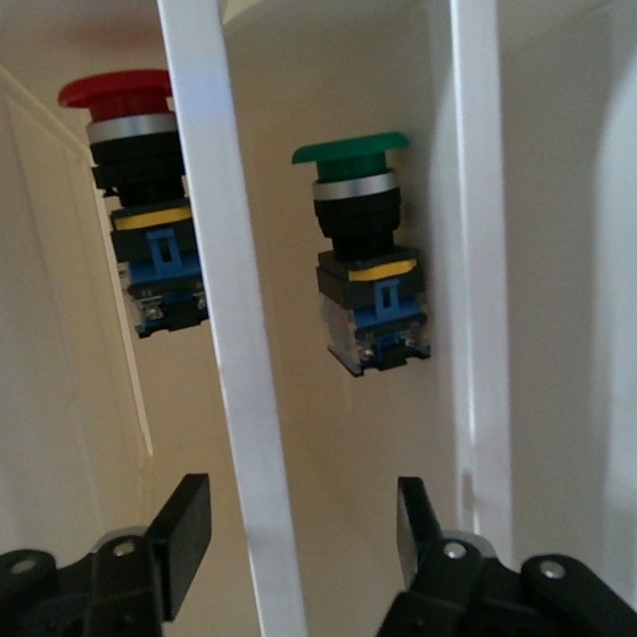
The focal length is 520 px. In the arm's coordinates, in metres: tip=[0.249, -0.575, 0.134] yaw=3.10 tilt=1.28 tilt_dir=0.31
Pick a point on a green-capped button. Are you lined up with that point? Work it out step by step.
Green-capped button: pixel (357, 158)
Spot straight below the gripper: (594, 442)
Error right in the image ~ -0.036 m
Error up in the image ~ 0.105 m
Image right, in the arm's axes = (cos(yaw), sin(yaw)) = (cos(3.10), sin(3.10)) = (-0.999, 0.042)
Image up, in the arm's axes = (-sin(yaw), cos(yaw)) = (-0.042, -0.999)
Move = error right * image right + error up * image up = -0.036 * (-0.999, 0.042) + 0.105 * (-0.042, -0.999) = (0.032, -0.106) m
New position = tip + move = (0.249, -0.575) + (0.032, -0.106) = (0.281, -0.681) m
Distance to move = sqrt(0.032**2 + (-0.106)**2) = 0.111 m
Lined up (within 0.02 m)? 0.111 >= 0.02, so no
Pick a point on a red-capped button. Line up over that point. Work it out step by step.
Red-capped button: pixel (124, 93)
Spot straight below the gripper: (594, 442)
Error right in the image ~ -0.052 m
Error up in the image ~ 0.125 m
Image right, in the arm's axes = (cos(yaw), sin(yaw)) = (cos(3.10), sin(3.10)) = (-0.999, 0.042)
Image up, in the arm's axes = (-sin(yaw), cos(yaw)) = (-0.042, -0.999)
Move = error right * image right + error up * image up = -0.052 * (-0.999, 0.042) + 0.125 * (-0.042, -0.999) = (0.047, -0.127) m
New position = tip + move = (0.249, -0.575) + (0.047, -0.127) = (0.296, -0.702) m
Distance to move = sqrt(0.047**2 + (-0.127)**2) = 0.135 m
Already lined up (within 0.02 m)? 0.135 >= 0.02, so no
